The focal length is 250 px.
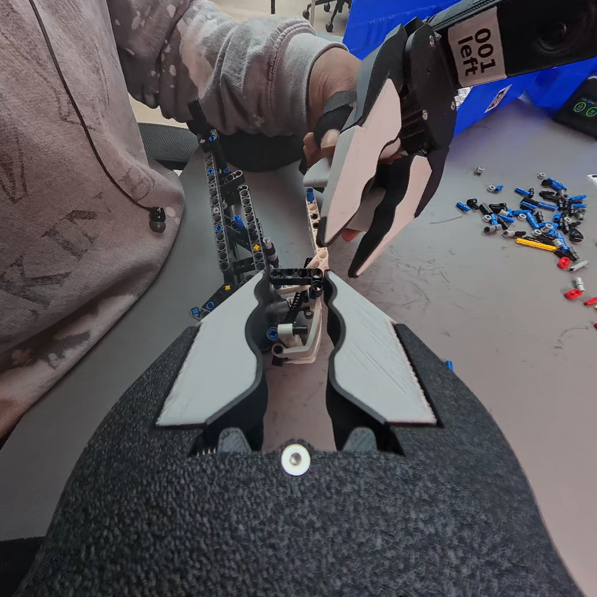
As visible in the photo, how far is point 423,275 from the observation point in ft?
0.803

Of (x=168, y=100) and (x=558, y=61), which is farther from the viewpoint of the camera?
(x=168, y=100)

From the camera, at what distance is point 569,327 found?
226 millimetres

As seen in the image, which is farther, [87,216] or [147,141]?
[147,141]

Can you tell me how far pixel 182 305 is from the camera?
0.213 meters

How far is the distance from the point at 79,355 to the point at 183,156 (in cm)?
34.6

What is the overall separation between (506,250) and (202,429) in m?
0.331

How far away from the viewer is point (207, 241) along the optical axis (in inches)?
9.79

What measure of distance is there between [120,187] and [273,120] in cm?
16.2

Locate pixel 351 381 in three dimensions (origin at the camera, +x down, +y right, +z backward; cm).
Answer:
(2.4, 1.5, -7.3)

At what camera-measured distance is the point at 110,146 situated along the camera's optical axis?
17.8 cm

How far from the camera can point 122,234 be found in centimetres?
19.4

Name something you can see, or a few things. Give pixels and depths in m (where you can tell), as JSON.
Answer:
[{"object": "small black L-shaped beam", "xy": [287, 274], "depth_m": 0.146}, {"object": "grey table", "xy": [452, 339], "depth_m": 0.213}, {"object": "yellow axle", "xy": [534, 243], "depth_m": 0.269}, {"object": "white beam", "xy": [312, 223]}, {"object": "blue bin", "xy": [387, 29]}]

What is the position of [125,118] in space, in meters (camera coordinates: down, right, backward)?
(-0.148, -0.142, -0.206)

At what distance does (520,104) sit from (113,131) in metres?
0.624

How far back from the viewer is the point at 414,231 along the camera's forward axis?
273mm

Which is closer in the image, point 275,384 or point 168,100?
point 275,384

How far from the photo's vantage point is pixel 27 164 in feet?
0.418
